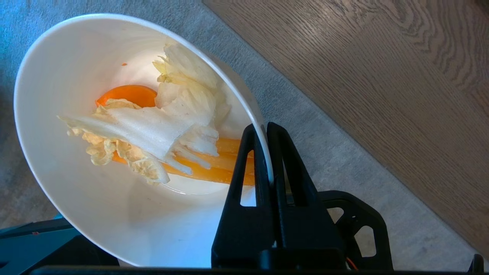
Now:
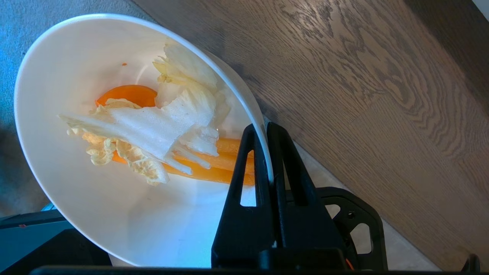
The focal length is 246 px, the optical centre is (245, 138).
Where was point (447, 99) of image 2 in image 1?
[450, 14]
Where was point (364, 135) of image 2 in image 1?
[360, 65]
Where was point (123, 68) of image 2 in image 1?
moved
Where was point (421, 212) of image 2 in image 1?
[435, 162]
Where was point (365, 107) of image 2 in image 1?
[358, 29]
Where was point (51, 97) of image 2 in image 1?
moved
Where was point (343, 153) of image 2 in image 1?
[338, 88]
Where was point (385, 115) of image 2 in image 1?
[381, 38]
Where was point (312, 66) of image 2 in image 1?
out of view
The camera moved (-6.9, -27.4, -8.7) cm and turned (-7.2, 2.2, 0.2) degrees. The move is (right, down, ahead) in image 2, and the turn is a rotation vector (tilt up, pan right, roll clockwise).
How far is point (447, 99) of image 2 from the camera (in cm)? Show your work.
In image 1: (450, 14)
Lens distortion: small
With the camera's turn undone = (450, 14) rotated by (7.2, -2.2, -0.2) degrees = (448, -24)
Parallax in y = -24 − 99 = -123 px
Pixels from centre = -24 − 138 = -162 px
Depth = (focal length × move down − pixels from centre × move ahead) ÷ parallax = (246 × (-27.4) − (-162) × (-8.7)) ÷ (-123) = (-6740.4 − 1409.4) ÷ (-123) = -8149.8 ÷ (-123) = 66.3 cm
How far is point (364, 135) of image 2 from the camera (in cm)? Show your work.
In image 1: (360, 65)
Lens distortion: small
With the camera's turn undone = (360, 65) rotated by (7.2, -2.2, -0.2) degrees = (353, 31)
Parallax in y = 31 − 135 = -104 px
Pixels from centre = 31 − 138 = -107 px
Depth = (focal length × move down − pixels from centre × move ahead) ÷ parallax = (246 × (-27.4) − (-107) × (-8.7)) ÷ (-104) = (-6740.4 − 930.9) ÷ (-104) = -7671.3 ÷ (-104) = 73.8 cm
